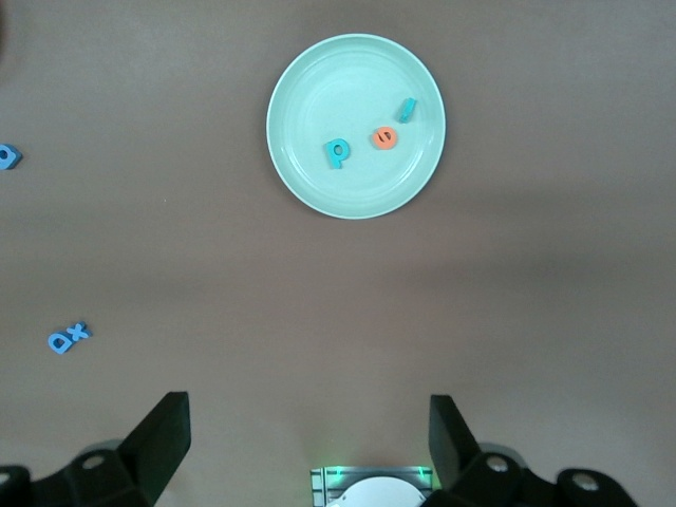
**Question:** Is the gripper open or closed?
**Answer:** The gripper is open.

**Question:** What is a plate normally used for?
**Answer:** Serving food

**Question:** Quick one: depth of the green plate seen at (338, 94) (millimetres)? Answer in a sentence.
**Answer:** Seen from the camera, the green plate seen at (338, 94) lies at a depth of 459 mm.

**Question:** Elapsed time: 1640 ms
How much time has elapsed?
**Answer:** The elapsed time is 1640 ms.

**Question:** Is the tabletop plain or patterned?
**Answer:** Mostly plain

